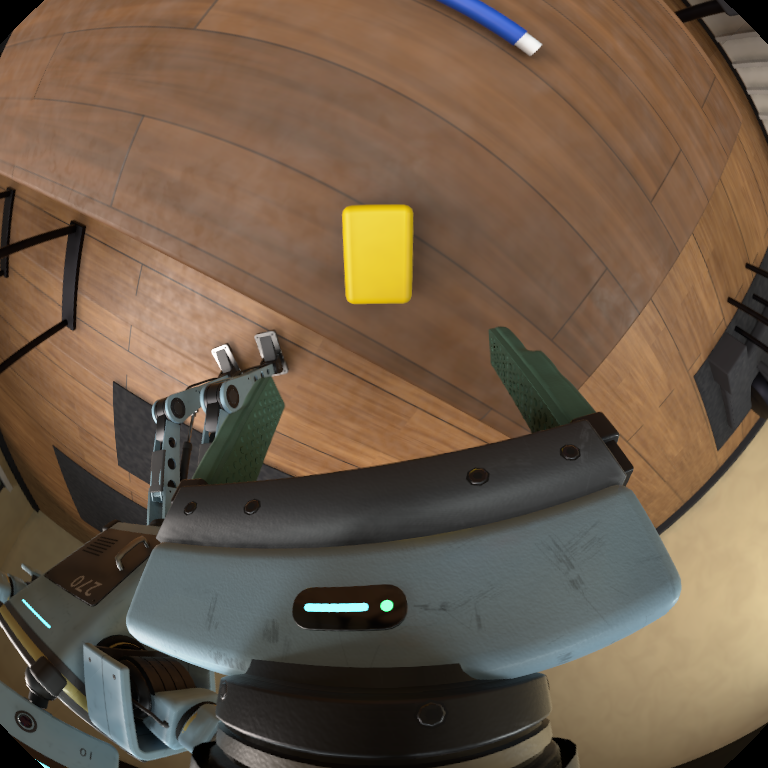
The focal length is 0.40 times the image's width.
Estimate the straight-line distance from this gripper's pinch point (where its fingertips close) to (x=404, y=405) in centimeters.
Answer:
121.9

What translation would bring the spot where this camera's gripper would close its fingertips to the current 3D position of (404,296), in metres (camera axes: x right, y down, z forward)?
(0.020, -0.070, 0.112)

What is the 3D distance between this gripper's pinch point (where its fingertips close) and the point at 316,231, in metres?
0.20

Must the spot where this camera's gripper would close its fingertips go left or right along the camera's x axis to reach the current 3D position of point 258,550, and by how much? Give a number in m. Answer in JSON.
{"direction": "left", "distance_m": 0.023}

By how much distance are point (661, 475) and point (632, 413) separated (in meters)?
1.19

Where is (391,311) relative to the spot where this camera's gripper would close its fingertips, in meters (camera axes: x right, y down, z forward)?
(0.010, -0.070, 0.171)

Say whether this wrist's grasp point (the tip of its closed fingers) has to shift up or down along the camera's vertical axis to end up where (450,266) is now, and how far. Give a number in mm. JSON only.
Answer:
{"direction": "up", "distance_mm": 113}

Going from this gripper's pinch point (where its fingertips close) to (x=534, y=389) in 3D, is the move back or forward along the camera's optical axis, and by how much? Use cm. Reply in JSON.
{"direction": "back", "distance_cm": 5.7}

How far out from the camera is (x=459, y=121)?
215 millimetres

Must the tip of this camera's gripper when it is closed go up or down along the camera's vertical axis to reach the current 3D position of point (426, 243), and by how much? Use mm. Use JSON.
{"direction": "up", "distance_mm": 133}

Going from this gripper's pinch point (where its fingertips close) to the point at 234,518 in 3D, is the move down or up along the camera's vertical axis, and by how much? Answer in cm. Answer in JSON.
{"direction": "down", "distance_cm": 3.8}

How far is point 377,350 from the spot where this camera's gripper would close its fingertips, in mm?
198

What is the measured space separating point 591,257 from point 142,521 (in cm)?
333.1

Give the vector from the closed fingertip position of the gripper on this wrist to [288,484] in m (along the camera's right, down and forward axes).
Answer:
(-0.020, 0.031, -0.085)

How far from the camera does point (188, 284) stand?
3.397 ft

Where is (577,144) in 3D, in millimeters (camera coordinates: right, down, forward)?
(208, -258, 215)

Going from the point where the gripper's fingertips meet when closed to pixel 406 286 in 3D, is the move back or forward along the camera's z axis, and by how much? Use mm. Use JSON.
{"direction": "forward", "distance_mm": 108}

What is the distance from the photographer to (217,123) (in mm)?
202

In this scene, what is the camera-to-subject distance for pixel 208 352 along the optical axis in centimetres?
120.2

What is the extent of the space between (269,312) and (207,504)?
3.837ft
